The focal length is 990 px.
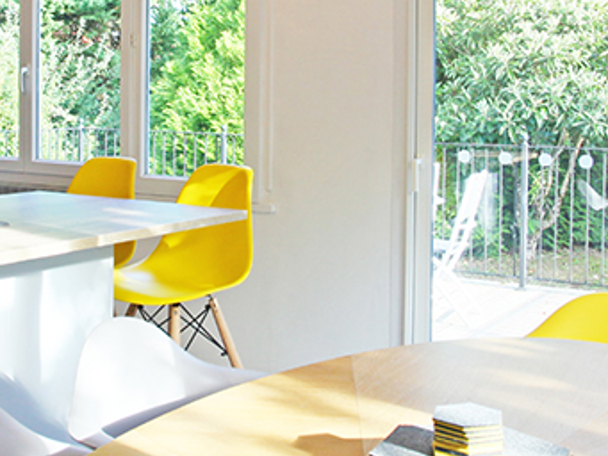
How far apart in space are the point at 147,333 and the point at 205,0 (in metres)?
2.62

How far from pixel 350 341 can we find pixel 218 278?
2.23 feet

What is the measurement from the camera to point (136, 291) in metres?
3.66

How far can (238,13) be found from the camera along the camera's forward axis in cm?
437

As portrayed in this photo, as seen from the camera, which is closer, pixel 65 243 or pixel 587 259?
pixel 65 243

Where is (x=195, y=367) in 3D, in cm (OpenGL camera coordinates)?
(-25, -31, -222)

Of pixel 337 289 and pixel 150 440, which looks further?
pixel 337 289

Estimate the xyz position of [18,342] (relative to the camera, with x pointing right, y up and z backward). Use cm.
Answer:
(-76, -30, -261)

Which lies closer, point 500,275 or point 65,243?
point 65,243

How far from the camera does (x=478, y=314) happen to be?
4107 millimetres

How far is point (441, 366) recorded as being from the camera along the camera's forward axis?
2056 millimetres

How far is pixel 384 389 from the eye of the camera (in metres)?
1.88

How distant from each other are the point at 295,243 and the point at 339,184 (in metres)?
0.33

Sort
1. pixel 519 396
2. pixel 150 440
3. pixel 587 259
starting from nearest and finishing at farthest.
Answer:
pixel 150 440 → pixel 519 396 → pixel 587 259

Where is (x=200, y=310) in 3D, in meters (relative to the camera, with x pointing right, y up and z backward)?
(-0.48, -0.37, -4.47)

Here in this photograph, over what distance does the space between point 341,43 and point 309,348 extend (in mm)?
1280

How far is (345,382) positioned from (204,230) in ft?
6.81

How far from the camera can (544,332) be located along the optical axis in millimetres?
2581

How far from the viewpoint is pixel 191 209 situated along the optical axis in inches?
126

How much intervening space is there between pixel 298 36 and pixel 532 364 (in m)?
2.37

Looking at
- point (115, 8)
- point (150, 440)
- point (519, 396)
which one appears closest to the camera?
point (150, 440)

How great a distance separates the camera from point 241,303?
437 centimetres

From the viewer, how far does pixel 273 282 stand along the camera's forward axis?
4.30 m
